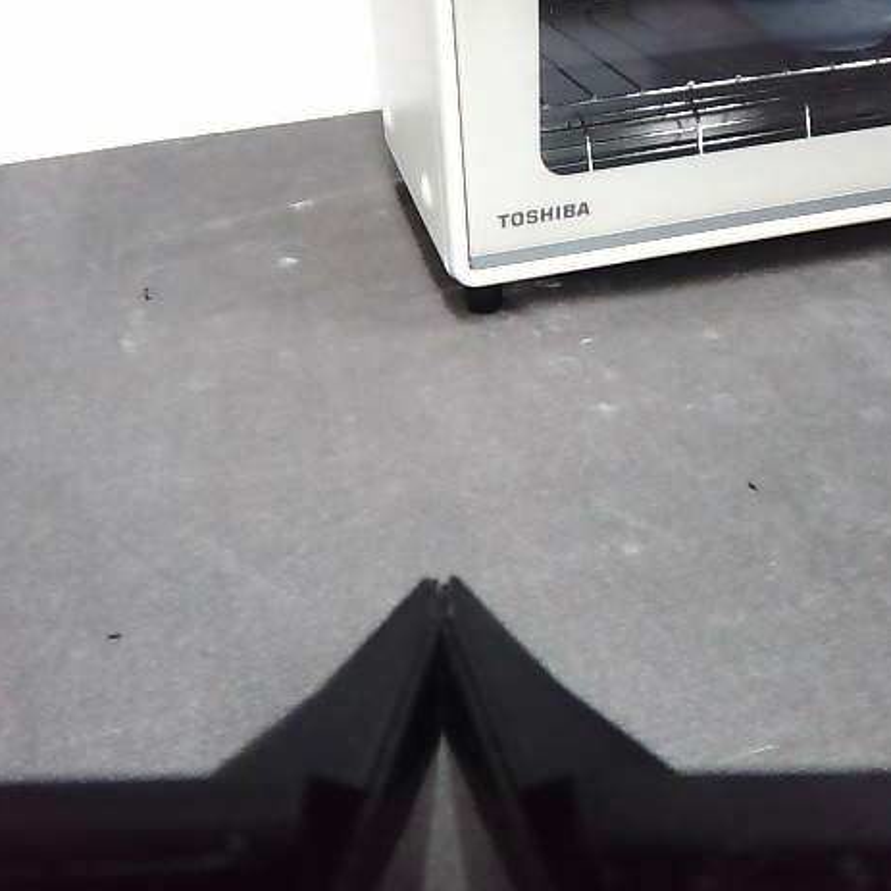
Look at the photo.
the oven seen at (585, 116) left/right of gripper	right
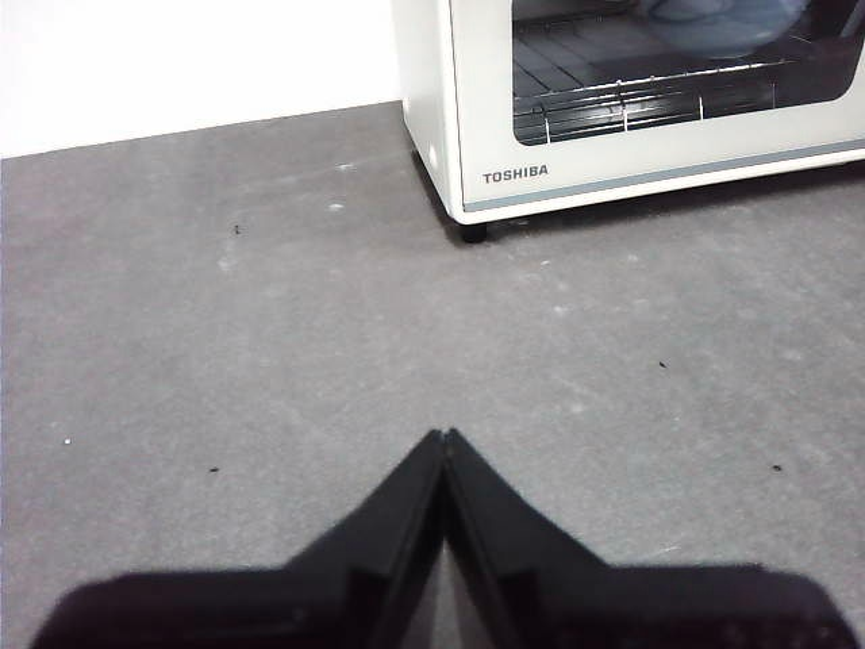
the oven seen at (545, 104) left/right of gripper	right
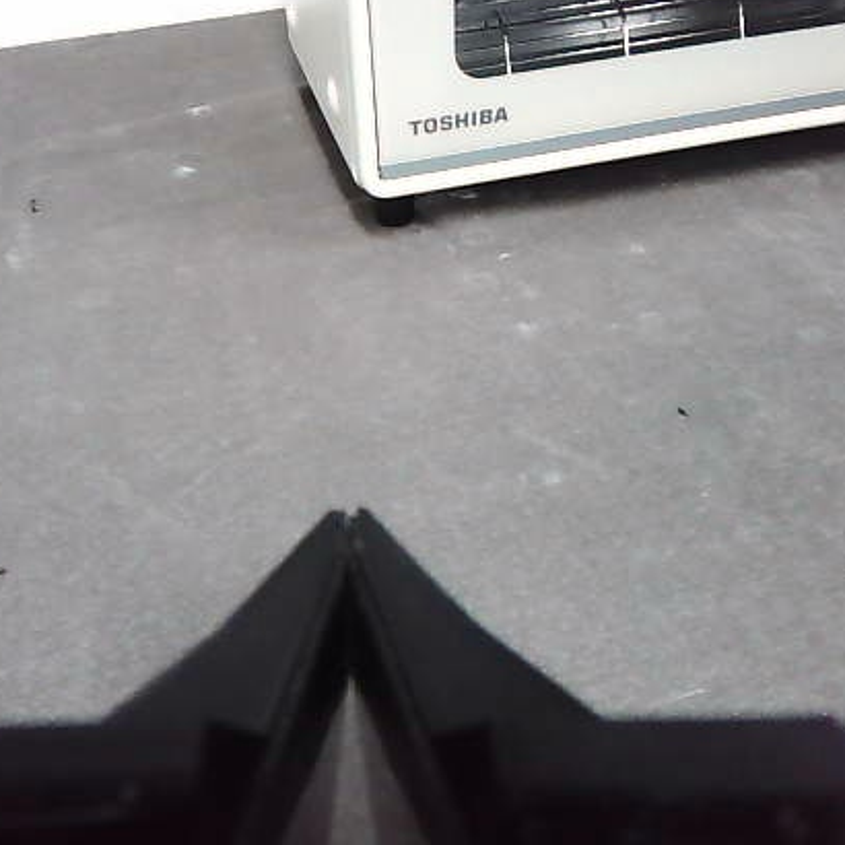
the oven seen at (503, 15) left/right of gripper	right
